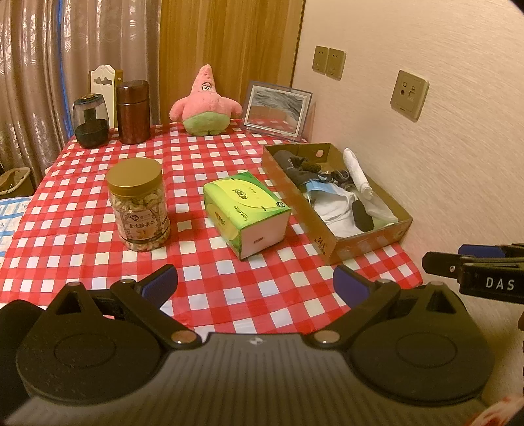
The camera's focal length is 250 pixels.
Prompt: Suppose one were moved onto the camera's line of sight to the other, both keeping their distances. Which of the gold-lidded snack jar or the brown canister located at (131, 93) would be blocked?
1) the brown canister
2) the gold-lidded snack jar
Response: 1

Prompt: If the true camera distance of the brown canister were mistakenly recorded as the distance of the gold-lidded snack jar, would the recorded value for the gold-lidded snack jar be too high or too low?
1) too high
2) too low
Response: 1

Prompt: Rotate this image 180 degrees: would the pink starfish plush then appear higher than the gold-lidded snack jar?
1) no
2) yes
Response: 1

